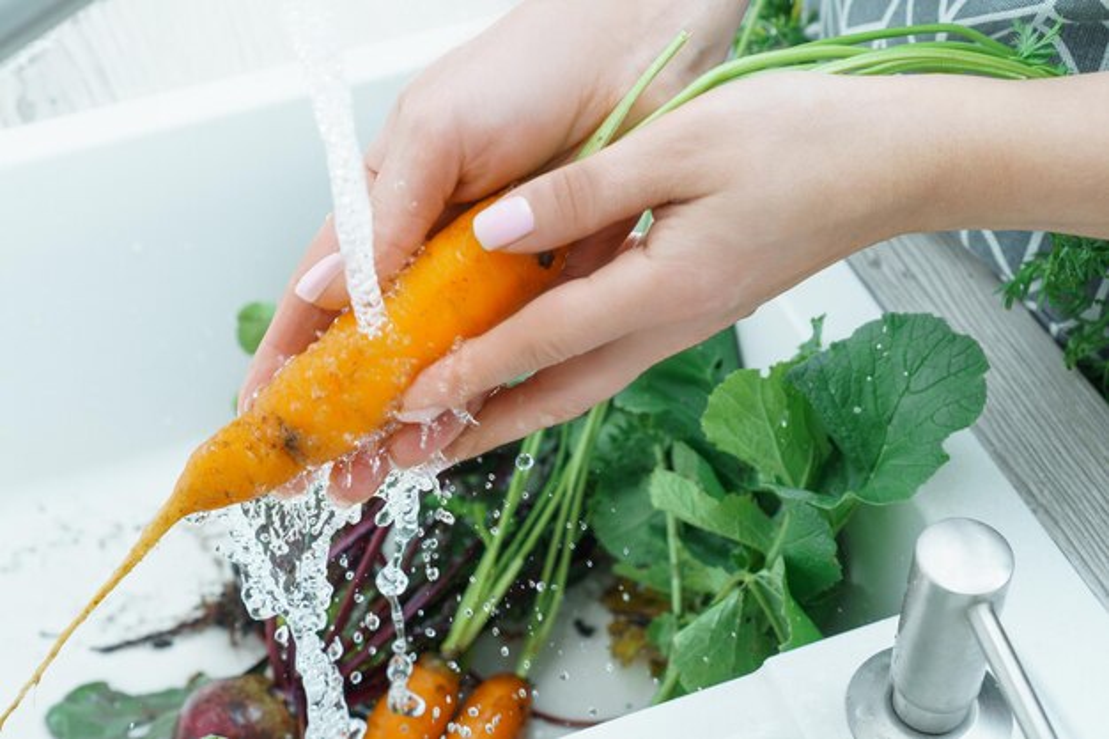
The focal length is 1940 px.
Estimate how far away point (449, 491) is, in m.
0.77
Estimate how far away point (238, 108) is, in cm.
78.8
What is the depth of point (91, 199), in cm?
79.2
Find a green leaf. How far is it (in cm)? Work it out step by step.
Pixel: (893, 401)
Endpoints: (826, 504), (946, 325)
Span in pixels = √((946 − 826)² + (504 − 325)²) = 216 px
Physical span ≈ 7.0 cm
Distance = focal length × physical span / span in pixels = 1940 × 7.0 / 216 = 62.9 cm
